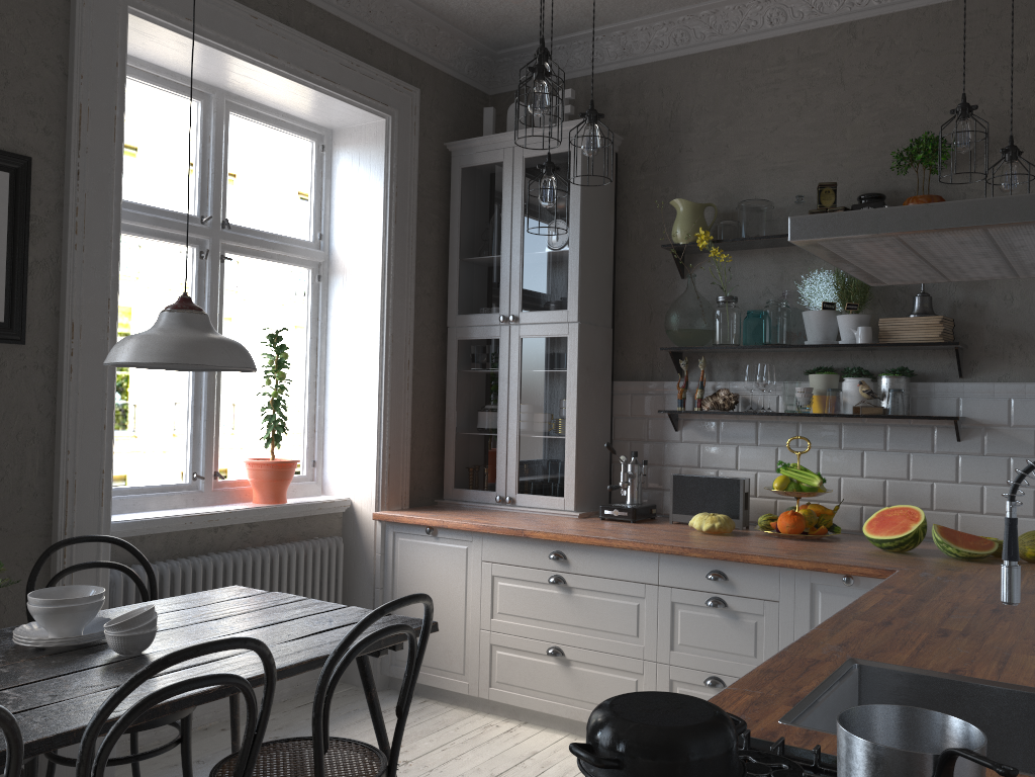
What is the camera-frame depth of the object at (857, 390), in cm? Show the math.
Edges: (851, 366), (851, 411)
True size across the view ≈ 19.6 cm
Size in pixels = 411 − 366 = 45 px
Focal length ≈ 900 px
Distance from the camera = focal length × true size / size in pixels = 900 × 19.6 / 45 = 392.0 cm
